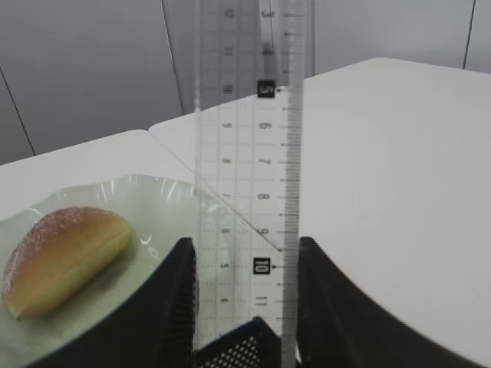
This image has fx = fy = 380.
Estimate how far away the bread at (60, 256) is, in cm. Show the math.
Physical span ≈ 6.4 cm
Endpoints: (33, 225), (85, 285)
Span in the image = √((85 − 33)² + (285 − 225)²) = 79 px
Depth = focal length × physical span / span in the image = 380 × 6.4 / 79 = 30.8 cm
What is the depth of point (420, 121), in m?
0.578
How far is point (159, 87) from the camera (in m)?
1.111
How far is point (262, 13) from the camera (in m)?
0.105
